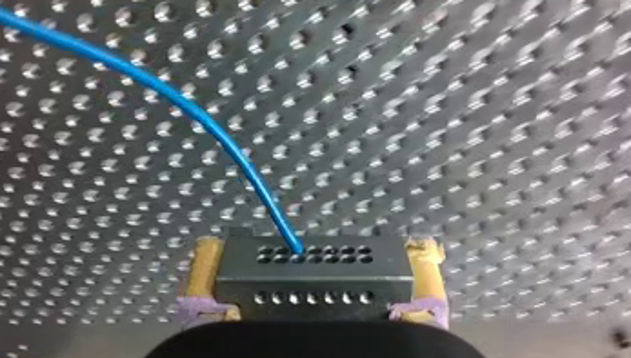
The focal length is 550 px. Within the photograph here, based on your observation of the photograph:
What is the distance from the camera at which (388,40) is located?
245 mm

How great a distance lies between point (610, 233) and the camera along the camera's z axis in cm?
30.0

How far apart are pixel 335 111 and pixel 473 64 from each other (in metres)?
0.07

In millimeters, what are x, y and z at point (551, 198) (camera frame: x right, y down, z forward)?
(124, 11, 290)

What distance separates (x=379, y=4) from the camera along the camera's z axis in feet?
0.78

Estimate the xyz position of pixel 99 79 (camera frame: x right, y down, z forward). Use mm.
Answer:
(-108, -50, 274)

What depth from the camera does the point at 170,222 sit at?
0.33m

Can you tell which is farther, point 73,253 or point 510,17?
point 73,253

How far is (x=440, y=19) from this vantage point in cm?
23.8

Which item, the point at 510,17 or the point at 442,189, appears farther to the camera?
the point at 442,189

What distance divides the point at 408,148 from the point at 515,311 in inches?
5.41

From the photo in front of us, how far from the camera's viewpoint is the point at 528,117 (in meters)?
0.26

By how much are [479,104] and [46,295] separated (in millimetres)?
314

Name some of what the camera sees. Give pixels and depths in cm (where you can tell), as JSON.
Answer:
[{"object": "connector", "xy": [313, 284]}, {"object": "blue cable", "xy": [244, 166]}, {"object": "perforated table", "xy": [488, 109], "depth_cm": 26.3}]

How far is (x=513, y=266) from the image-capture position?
319mm

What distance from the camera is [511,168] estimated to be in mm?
281

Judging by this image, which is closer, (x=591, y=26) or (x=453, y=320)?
(x=591, y=26)

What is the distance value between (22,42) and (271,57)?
0.401 ft
